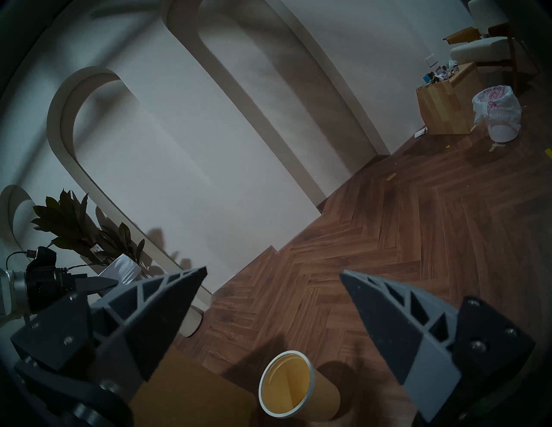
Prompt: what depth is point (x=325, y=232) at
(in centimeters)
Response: 148.9 centimeters

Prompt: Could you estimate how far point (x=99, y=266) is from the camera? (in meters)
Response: 1.568 meters

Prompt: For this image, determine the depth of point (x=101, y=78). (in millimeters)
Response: 1379 millimeters

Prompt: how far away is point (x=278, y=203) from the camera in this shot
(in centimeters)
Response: 167.0 centimeters

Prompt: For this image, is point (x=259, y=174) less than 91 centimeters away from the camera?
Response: no

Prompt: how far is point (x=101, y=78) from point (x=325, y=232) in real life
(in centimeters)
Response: 216.8 centimeters

